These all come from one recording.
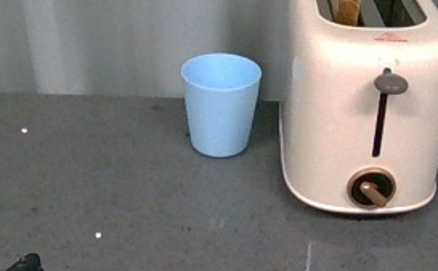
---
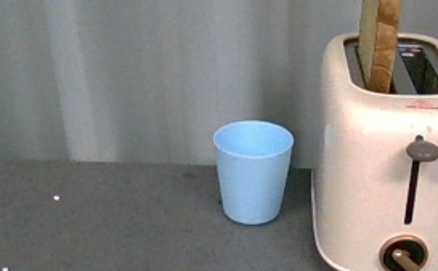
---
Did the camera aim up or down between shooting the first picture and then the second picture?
up
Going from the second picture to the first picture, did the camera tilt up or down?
down
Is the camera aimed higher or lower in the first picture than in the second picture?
lower
